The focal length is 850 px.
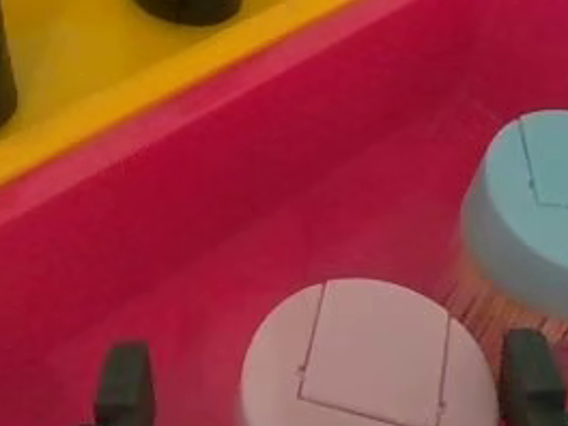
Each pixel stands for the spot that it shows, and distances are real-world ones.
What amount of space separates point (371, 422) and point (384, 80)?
139 millimetres

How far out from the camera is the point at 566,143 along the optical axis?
0.649 ft

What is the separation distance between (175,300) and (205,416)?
0.04 m

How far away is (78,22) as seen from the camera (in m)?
0.32

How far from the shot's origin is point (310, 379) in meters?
0.15

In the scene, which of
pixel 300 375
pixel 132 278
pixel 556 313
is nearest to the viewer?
pixel 300 375

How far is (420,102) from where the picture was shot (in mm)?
295

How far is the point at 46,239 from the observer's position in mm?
201

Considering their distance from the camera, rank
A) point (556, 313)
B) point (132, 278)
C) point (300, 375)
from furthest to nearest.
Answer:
point (132, 278), point (556, 313), point (300, 375)

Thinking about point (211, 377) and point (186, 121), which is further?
point (211, 377)

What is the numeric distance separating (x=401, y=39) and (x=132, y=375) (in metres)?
0.14

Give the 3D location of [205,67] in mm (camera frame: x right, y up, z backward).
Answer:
(-20, 38, -220)

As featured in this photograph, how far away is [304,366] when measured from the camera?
0.16 metres

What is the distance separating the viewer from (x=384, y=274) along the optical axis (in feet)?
0.87

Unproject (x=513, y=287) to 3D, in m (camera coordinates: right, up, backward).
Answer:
(0.052, -0.017, -0.191)

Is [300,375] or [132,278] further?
[132,278]

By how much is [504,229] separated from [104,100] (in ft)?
0.33

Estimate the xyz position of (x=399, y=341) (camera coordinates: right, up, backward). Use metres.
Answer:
(0.022, -0.024, -0.162)

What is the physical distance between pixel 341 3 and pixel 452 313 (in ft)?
0.31

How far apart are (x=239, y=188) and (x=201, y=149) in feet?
0.10

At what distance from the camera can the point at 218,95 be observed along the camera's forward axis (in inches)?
8.46

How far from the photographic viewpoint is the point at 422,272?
26.8cm

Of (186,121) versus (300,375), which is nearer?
(300,375)
